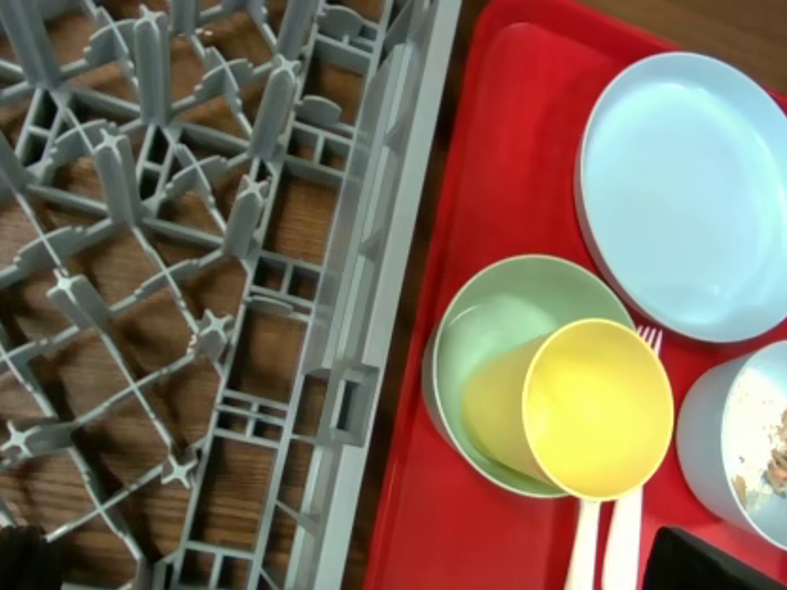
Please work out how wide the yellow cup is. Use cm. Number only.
8.4

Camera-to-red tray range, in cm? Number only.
33.2

